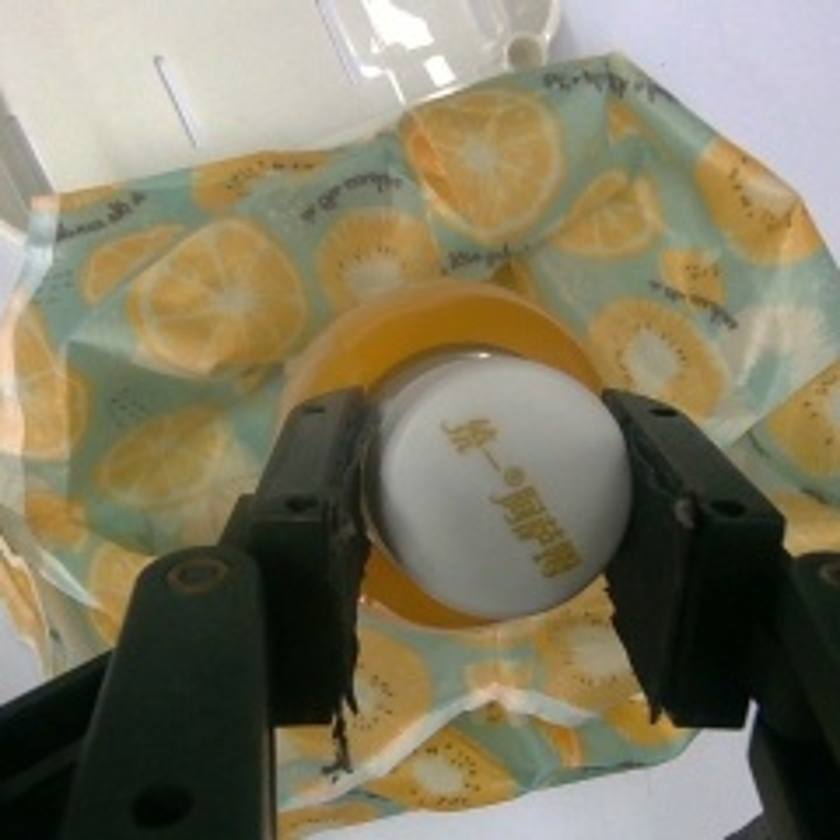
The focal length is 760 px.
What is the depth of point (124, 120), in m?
0.27
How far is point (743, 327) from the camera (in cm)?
23.5
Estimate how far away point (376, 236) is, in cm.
22.9
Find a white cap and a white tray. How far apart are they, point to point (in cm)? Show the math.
White cap: pixel (502, 481), depth ≈ 9.3 cm
White tray: pixel (82, 92), depth ≈ 26.6 cm
Difference in the image plane ≈ 17.5 cm
Depth difference = 26.6 - 9.3 = 17.3 cm
Straight-line distance = √(difference in the image plane² + depth difference²) = √(17.5² + 17.3²) = 24.6 cm
